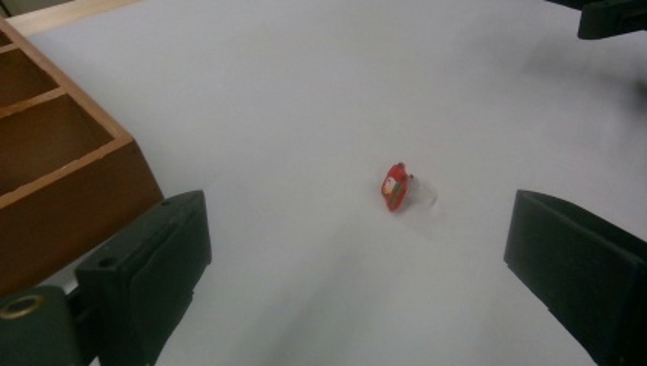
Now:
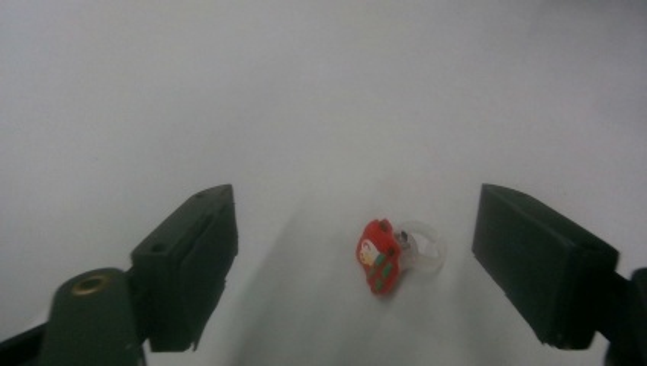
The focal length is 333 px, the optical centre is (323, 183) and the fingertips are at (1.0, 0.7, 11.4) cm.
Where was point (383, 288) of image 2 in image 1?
[397, 205]
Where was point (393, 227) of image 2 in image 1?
[405, 167]
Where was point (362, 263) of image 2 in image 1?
[384, 193]
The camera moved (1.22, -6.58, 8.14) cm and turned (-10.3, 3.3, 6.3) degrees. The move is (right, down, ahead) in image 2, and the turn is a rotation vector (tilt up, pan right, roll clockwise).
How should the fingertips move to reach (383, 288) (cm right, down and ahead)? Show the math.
Same point in image 1: (397, 205)
Lens distortion: small
Without the rotation = (397, 205) rotated by (10.3, -3.3, -6.3) degrees = (376, 138)
Disparity in y = 138 - 288 = -150 px
Pixels from centre = 138 - 183 = -45 px
Depth = (focal length · move down - pixels from centre · move ahead) / disparity = (333 · (-6.58) - (-45) · 8.14) / (-150) = (-2191.14 - (-366.3)) / (-150) = -1824.84 / (-150) = 12.2 cm
Right of the camera = (x - centre x) · depth / focal length = (383 - 323) · 12.2 / 333 = 2.2 cm
Down from the camera = (y - centre y) · depth / focal length = (288 - 183) · 12.2 / 333 = 3.8 cm
Offset = (right, down, depth) - fingertips = (2.2, 3.8, 12.2) - (1.0, 0.7, 11.4) = (1.2, 3.1, 0.8) cm
If I closed now, would that point be between the fingertips? no
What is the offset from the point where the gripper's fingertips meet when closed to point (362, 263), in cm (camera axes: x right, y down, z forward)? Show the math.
Same point in image 1: (384, 193)
Lens distortion: small
Without the rotation = (384, 193) rotated by (10.3, -3.3, -6.3) degrees = (362, 127)
Disparity in y = 127 - 263 = -136 px
Pixels from centre = 127 - 183 = -56 px
Depth = (focal length · move down - pixels from centre · move ahead) / disparity = (333 · (-6.58) - (-56) · 8.14) / (-136) = (-2191.14 - (-455.84)) / (-136) = -1735.3 / (-136) = 12.8 cm
Right of the camera = (x - centre x) · depth / focal length = (362 - 323) · 12.8 / 333 = 1.5 cm
Down from the camera = (y - centre y) · depth / focal length = (263 - 183) · 12.8 / 333 = 3.1 cm
Offset = (right, down, depth) - fingertips = (1.5, 3.1, 12.8) - (1.0, 0.7, 11.4) = (0.5, 2.4, 1.4) cm
If I closed now, would that point be between the fingertips? no
